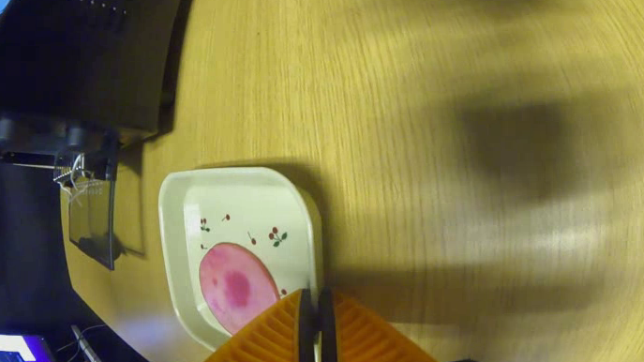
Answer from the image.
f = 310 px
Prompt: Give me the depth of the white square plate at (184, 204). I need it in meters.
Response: 0.221

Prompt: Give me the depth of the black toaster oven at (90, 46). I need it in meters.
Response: 0.170

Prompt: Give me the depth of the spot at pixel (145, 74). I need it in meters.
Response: 0.222

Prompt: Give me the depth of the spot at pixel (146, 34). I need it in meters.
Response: 0.216

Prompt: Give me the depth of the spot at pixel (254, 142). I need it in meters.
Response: 0.195

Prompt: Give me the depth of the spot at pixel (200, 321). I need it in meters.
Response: 0.211

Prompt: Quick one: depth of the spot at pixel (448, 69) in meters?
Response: 0.124

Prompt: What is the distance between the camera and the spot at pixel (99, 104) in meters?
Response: 0.187

